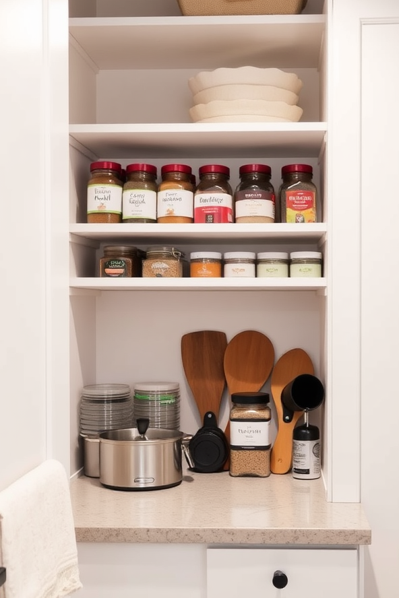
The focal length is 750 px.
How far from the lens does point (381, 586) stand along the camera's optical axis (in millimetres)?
1945

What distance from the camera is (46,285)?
127 cm

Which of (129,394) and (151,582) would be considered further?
(129,394)

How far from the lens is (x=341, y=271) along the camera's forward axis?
1.93 metres

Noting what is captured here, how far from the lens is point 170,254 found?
2156mm

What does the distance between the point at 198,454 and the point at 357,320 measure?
65 centimetres

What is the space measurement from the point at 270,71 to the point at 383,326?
2.55 ft

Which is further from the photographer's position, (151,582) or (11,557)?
(151,582)

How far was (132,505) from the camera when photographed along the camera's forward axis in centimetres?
191

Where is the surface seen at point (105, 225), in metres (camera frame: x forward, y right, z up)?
(2.08, -0.26, 0.20)

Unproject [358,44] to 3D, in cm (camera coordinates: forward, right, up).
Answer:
(194, 41, 66)

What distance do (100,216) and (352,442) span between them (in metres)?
0.93

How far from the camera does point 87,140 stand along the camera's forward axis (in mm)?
2184

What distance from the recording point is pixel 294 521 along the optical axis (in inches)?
68.9

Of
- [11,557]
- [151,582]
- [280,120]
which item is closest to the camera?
[11,557]

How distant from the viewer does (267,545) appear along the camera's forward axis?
1743mm

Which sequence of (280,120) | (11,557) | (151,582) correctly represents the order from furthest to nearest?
(280,120)
(151,582)
(11,557)

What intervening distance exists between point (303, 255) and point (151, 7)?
1.02 meters

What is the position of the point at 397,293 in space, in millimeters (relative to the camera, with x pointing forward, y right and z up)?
(1934, 518, 13)

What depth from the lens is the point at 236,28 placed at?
211 centimetres

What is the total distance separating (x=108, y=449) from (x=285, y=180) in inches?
35.7

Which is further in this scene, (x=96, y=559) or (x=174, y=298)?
(x=174, y=298)

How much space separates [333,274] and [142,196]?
22.6 inches
